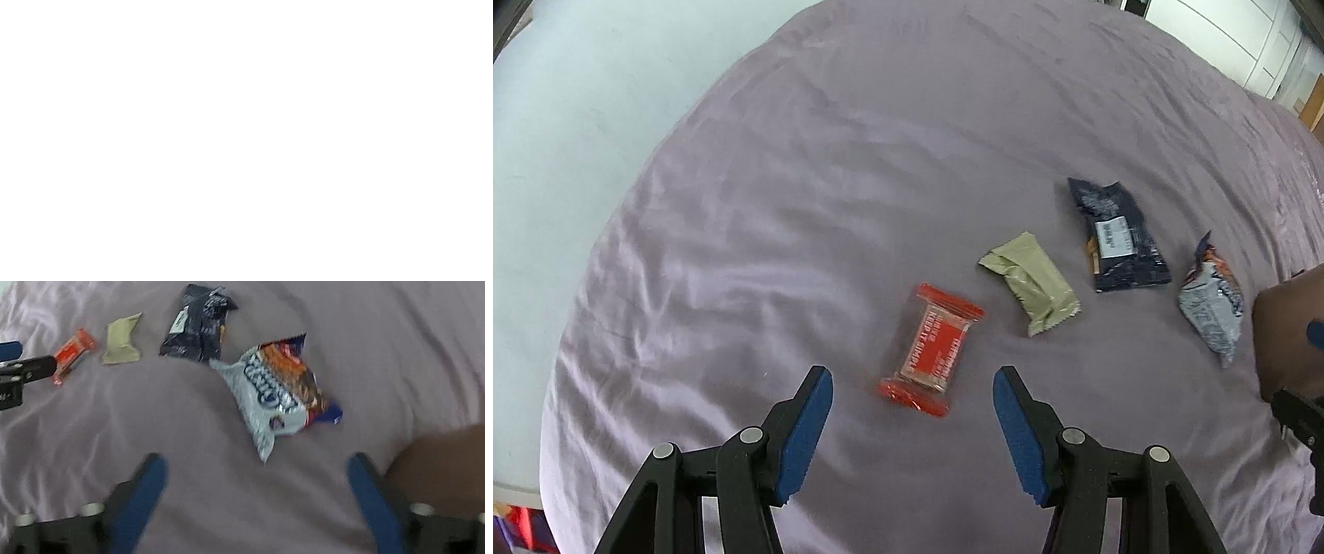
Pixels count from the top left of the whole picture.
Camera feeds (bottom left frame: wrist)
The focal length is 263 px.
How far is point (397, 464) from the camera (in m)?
0.187
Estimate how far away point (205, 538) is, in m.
0.157
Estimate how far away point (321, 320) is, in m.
0.240
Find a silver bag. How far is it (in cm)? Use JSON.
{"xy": [278, 389], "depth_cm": 17.6}
